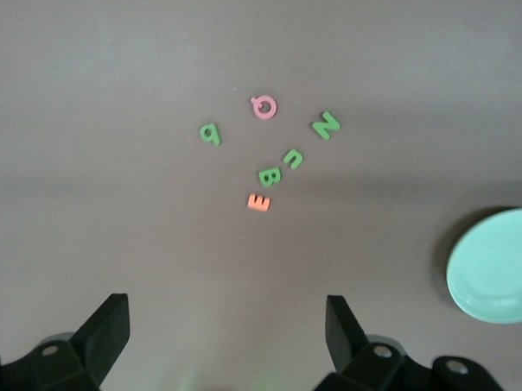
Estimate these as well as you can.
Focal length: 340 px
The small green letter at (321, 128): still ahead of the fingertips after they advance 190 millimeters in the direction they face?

Yes.

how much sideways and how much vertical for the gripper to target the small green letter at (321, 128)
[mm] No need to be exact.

Correction is 116 millimeters right and 120 millimeters up.

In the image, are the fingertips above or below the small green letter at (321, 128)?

In the image, the fingertips are below the small green letter at (321, 128).

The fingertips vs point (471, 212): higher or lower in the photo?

The fingertips are lower in the photo.

